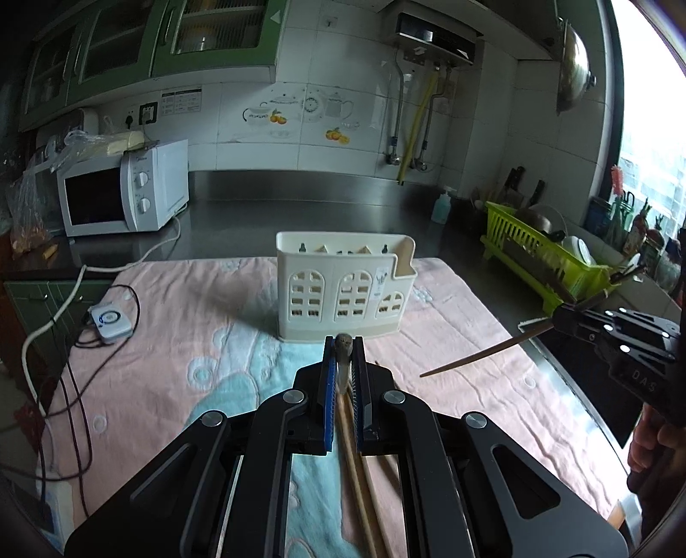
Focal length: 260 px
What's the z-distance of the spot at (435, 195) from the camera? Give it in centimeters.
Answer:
The camera is 117.7 cm from the spot at (435, 195).
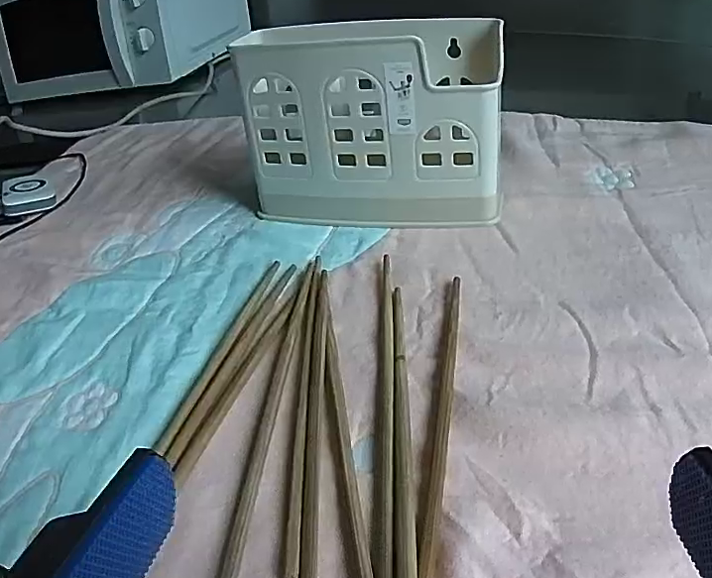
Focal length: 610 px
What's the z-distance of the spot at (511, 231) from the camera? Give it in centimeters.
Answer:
The camera is 43.1 cm from the spot at (511, 231).
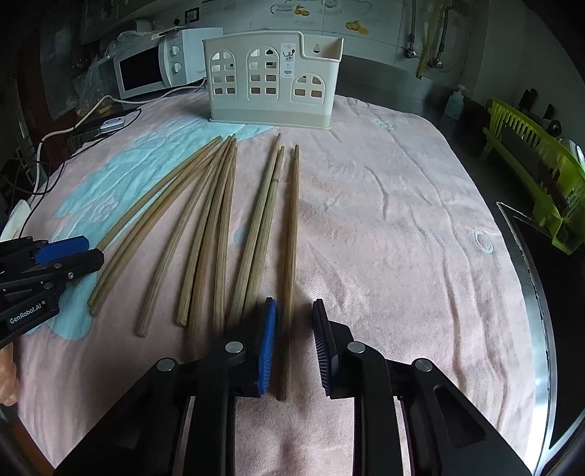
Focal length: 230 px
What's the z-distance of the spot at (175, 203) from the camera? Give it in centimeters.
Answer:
The camera is 18.2 cm from the spot at (175, 203).
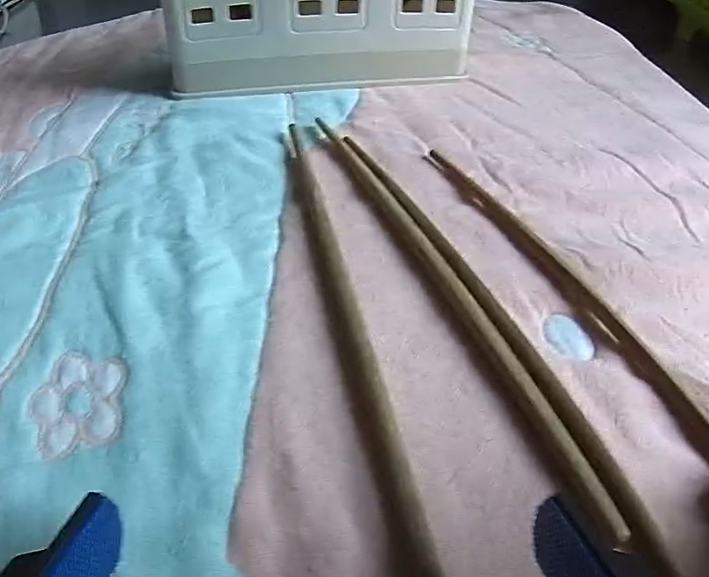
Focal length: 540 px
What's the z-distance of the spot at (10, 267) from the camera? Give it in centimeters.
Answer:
The camera is 19.9 cm from the spot at (10, 267).
